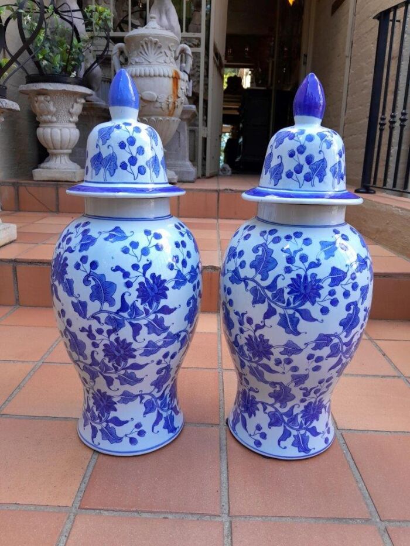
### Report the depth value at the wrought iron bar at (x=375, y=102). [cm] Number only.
293.4

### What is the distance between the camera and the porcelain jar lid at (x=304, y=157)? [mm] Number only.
1183

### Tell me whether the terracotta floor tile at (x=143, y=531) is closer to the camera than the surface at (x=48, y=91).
yes

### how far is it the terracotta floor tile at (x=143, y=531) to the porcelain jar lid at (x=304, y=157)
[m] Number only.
0.767

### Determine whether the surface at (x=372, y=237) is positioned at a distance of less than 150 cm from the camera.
no

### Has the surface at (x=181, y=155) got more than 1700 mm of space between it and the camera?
yes

